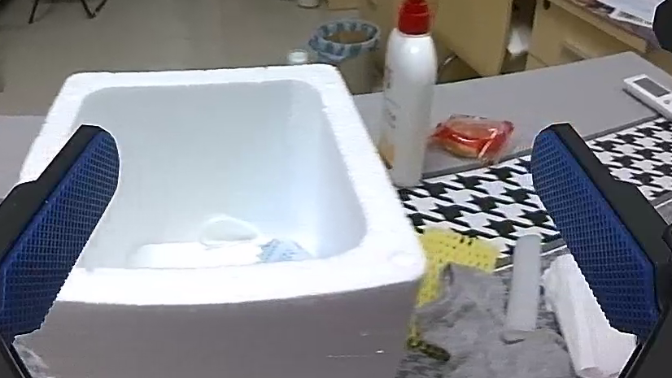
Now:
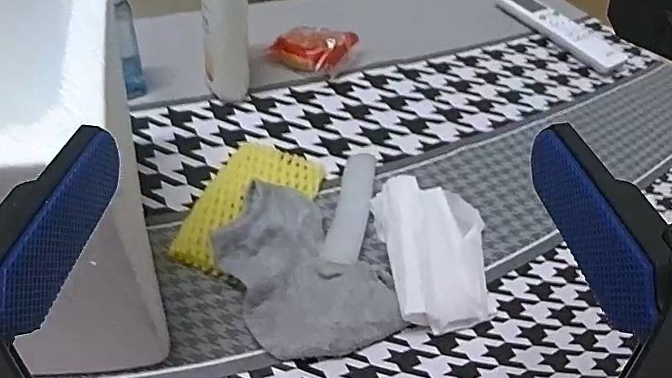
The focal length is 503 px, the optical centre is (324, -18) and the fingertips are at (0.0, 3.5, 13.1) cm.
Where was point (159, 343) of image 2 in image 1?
out of view
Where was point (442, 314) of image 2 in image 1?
[605, 368]
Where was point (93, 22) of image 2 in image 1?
[363, 146]
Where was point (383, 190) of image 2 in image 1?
[551, 267]
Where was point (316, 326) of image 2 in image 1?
out of view
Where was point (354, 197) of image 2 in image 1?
[526, 274]
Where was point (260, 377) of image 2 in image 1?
out of view
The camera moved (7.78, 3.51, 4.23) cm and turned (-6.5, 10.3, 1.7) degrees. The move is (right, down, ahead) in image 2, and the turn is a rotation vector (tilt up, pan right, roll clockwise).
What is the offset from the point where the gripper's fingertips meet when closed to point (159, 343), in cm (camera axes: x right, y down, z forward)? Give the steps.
Same point in image 1: out of view, so can't triangulate
Depth ≈ 18.4 cm
Right of the camera ≈ -7.9 cm
Down from the camera ≈ 17.2 cm
Offset = (right, down, depth) - fingertips = (-7.9, 17.2, 18.4) - (0.0, 3.5, 13.1) = (-7.9, 13.7, 5.3) cm
Between the fingers? no
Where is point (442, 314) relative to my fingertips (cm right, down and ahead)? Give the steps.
Same point in image 1: (605, 368)
Lens distortion: too large to triangulate
Depth ≈ 21.8 cm
Right of the camera ≈ 6.2 cm
Down from the camera ≈ 17.5 cm
Offset = (right, down, depth) - fingertips = (6.2, 17.5, 21.8) - (0.0, 3.5, 13.1) = (6.2, 14.0, 8.7) cm
Between the fingers? no
